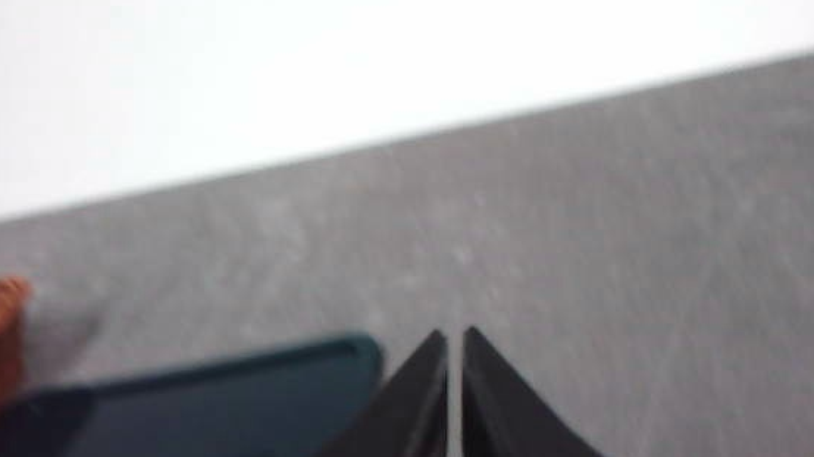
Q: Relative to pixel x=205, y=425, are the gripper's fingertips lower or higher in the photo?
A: higher
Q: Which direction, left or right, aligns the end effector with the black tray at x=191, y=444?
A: left
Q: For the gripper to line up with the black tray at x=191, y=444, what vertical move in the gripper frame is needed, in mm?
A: 202 down
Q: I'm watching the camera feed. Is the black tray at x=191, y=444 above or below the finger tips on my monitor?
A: below
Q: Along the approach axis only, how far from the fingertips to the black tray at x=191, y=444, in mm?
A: 201
